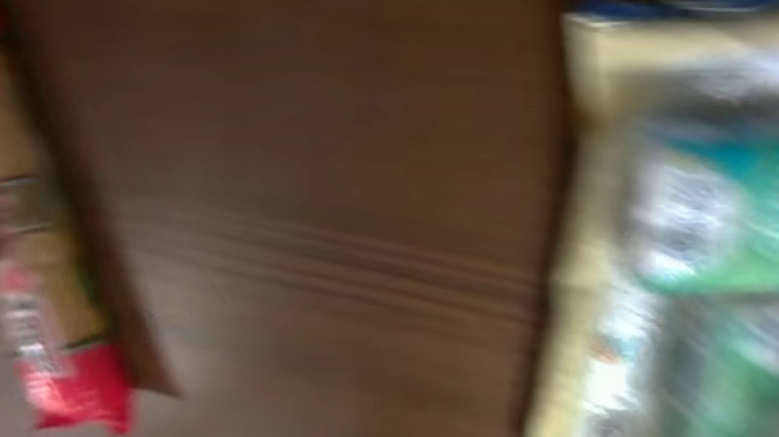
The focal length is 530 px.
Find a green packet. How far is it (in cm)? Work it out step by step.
Position in the image: (763, 213)
Opposite edges: (761, 139), (762, 292)
Apparent size = √((762 − 761)² + (292 − 139)²) = 153 px
Real size ≈ 5.3 cm
Distance from the camera = focal length × real size / apparent size = 530 × 5.3 / 153 = 18.4 cm
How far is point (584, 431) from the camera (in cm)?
24.3
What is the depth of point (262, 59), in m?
0.26
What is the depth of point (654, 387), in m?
0.22
